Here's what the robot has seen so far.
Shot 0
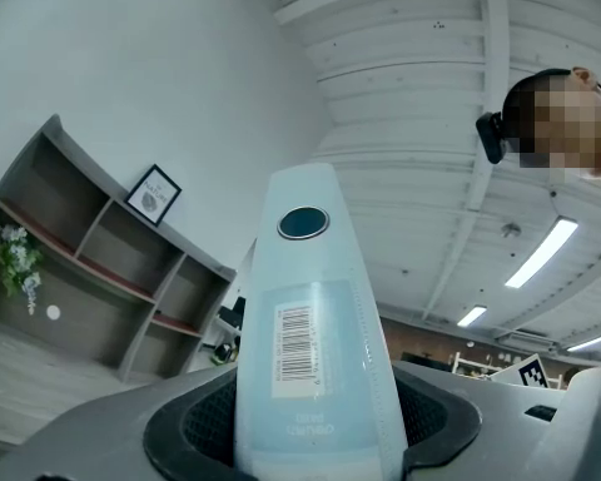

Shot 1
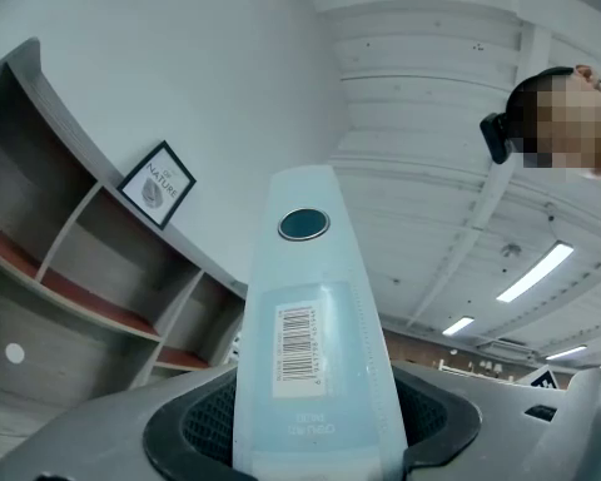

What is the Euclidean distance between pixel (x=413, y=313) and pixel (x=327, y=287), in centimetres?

It comes to 478cm.

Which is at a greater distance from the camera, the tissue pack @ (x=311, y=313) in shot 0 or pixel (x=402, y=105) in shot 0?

Pixel (x=402, y=105) in shot 0, I'd say.

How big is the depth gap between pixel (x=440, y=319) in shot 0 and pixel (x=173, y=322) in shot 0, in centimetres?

About 316cm further away.

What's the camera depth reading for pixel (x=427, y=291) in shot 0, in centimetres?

Estimated at 329cm.

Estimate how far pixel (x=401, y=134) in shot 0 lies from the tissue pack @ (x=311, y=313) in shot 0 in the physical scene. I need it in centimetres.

187cm

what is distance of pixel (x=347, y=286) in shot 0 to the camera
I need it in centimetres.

Close to 10cm.

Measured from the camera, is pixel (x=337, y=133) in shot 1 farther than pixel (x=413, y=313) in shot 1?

no

